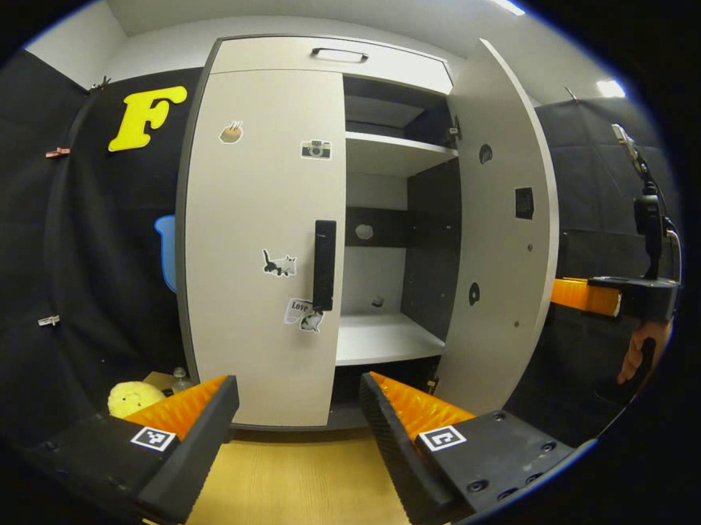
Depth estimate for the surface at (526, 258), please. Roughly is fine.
307 mm
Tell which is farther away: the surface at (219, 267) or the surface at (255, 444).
the surface at (255, 444)
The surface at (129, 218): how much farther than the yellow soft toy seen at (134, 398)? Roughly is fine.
196 mm
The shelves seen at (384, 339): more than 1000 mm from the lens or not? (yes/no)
no
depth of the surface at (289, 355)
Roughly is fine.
426 mm
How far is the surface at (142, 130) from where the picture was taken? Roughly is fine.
563 mm
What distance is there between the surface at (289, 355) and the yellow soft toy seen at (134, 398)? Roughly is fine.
503 mm
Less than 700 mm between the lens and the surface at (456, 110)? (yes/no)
yes
